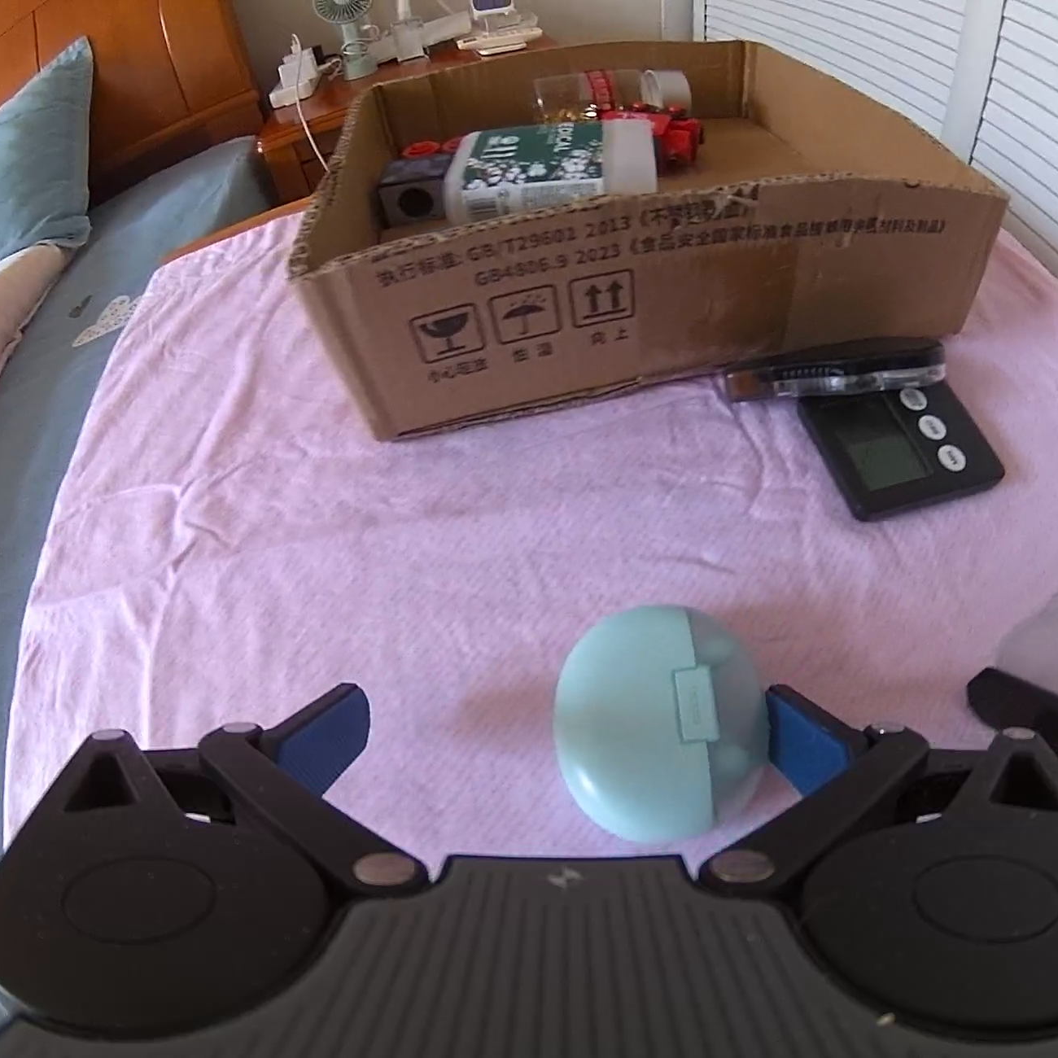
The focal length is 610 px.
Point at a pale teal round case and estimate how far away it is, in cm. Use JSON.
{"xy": [658, 718], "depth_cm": 12.5}
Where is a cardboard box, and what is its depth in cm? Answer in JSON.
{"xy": [821, 218], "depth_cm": 15.9}
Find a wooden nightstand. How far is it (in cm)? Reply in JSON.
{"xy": [296, 174], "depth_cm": 69.2}
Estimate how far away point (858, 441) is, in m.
0.186
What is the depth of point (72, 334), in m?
0.471
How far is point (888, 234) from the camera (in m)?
0.165
